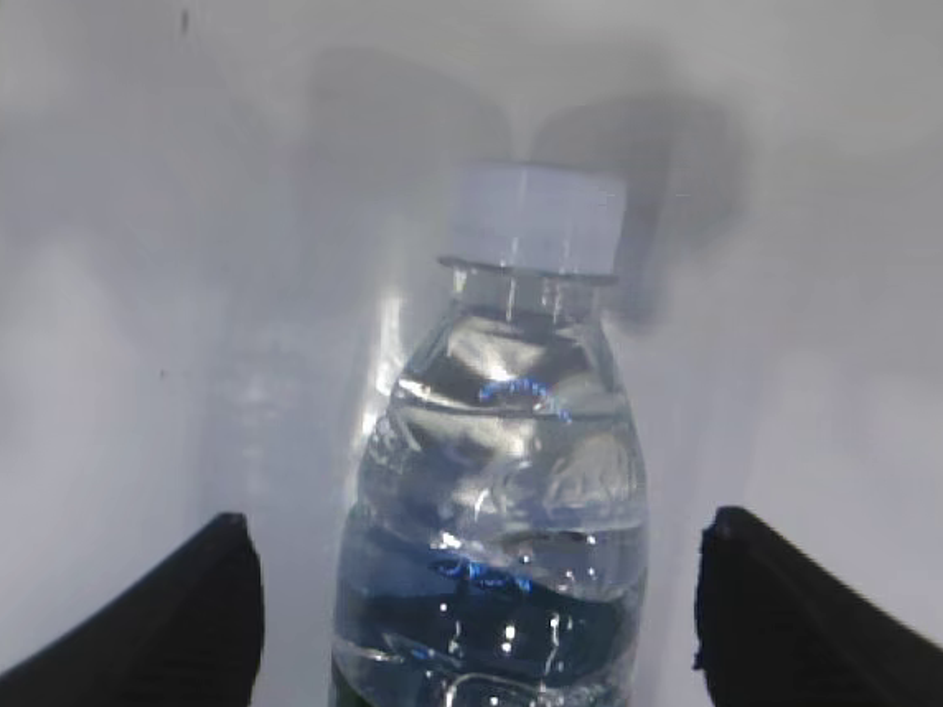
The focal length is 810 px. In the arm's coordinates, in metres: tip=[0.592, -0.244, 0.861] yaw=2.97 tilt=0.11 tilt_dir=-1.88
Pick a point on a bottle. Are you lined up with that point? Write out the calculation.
Bottle: pixel (505, 495)
Spot straight below the gripper: (472, 482)
Error right in the image: about 0.006 m
Error up in the image: about -0.003 m
Image right, in the arm's axes = (cos(yaw), sin(yaw)) = (cos(2.97), sin(2.97)) = (-0.985, 0.171)
Image up, in the arm's axes = (-sin(yaw), cos(yaw)) = (-0.171, -0.985)
Move = error right * image right + error up * image up = 0.006 * (-0.985, 0.171) + (-0.003) * (-0.171, -0.985) = (-0.005, 0.004) m
Goal = tip + move = (0.592, -0.244) + (-0.005, 0.004) = (0.587, -0.240) m
Distance to move = sqrt((-0.005)^2 + 0.004^2) = 0.006 m
Lined up (within 0.02 m)? 0.006 < 0.02, so yes
